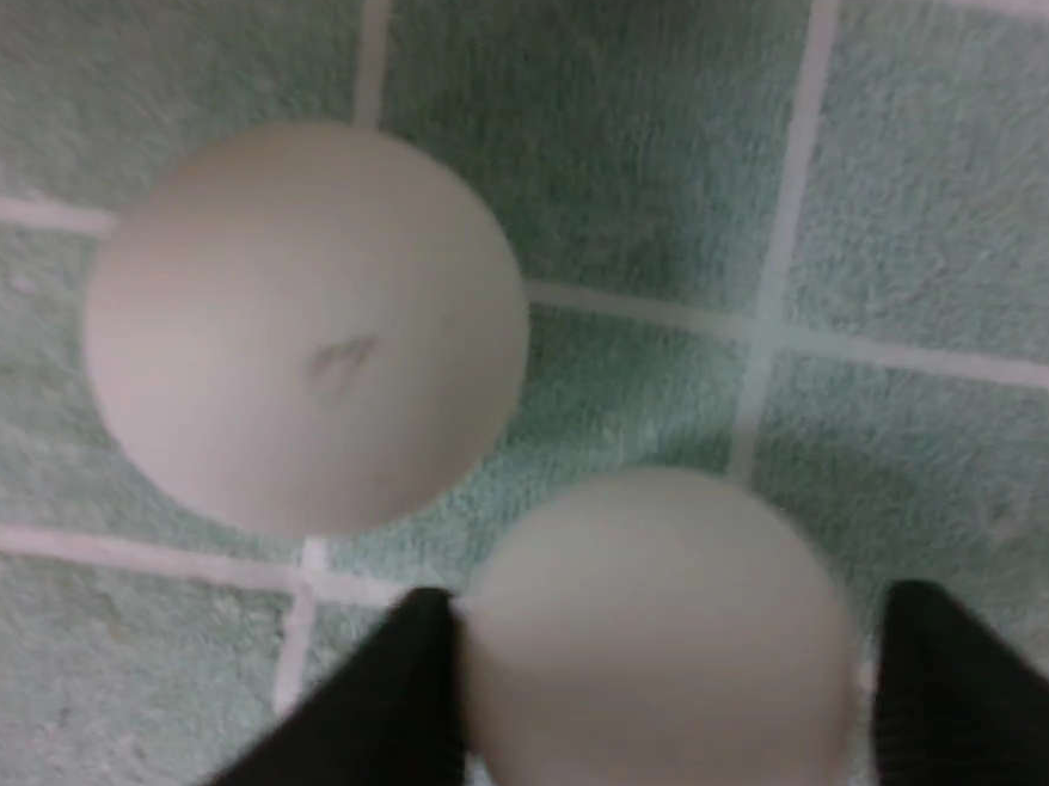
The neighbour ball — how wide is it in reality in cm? 3.9
